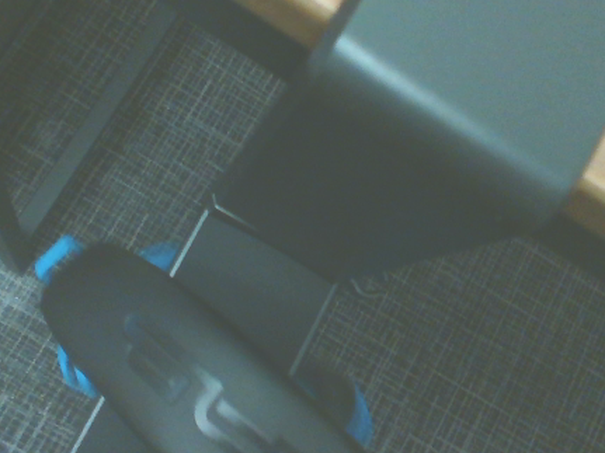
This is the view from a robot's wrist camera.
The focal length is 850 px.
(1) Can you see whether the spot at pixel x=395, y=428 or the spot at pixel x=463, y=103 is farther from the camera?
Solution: The spot at pixel x=395, y=428.
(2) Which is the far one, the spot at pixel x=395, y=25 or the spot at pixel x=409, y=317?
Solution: The spot at pixel x=409, y=317.
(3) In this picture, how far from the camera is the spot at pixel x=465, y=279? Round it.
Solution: 96 cm.
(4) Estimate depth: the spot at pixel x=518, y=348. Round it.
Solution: 96 cm.
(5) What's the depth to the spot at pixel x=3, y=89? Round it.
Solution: 85 cm.
